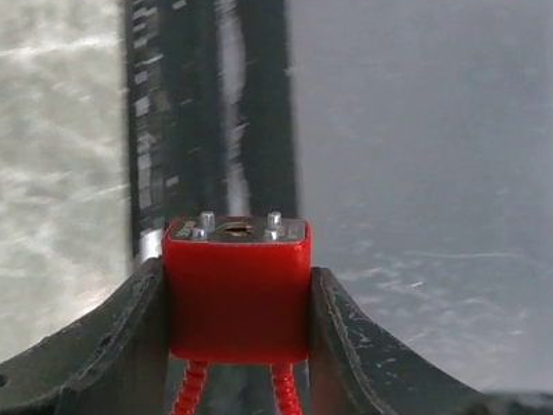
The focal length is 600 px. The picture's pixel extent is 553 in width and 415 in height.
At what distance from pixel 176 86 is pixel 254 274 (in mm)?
283

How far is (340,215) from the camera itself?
455 millimetres

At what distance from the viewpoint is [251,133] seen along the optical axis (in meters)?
0.416

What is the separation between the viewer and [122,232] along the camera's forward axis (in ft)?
1.199

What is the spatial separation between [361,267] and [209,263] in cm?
34.5

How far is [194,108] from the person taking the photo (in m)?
0.396

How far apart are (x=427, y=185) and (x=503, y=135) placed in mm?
123

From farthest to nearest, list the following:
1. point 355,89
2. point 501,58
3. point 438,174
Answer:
point 501,58, point 438,174, point 355,89

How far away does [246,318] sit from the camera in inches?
5.25

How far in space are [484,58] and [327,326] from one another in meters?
0.528

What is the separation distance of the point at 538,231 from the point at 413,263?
0.592ft

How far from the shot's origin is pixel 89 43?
0.362 metres

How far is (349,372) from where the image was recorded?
83 mm

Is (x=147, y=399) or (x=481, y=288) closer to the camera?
(x=147, y=399)

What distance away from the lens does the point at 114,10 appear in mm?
372

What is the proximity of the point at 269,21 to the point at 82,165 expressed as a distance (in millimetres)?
173

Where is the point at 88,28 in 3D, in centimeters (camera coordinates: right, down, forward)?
(-11.5, -10.9, 36.2)

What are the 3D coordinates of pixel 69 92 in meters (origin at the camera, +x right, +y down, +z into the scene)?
(-0.123, -0.068, 0.353)

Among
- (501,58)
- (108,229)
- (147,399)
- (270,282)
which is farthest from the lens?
(501,58)

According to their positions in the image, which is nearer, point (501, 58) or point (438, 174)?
point (438, 174)

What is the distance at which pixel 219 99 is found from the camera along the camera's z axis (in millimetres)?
406

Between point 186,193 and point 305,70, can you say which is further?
point 305,70

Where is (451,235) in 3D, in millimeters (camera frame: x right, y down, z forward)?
(153, 24, 525)
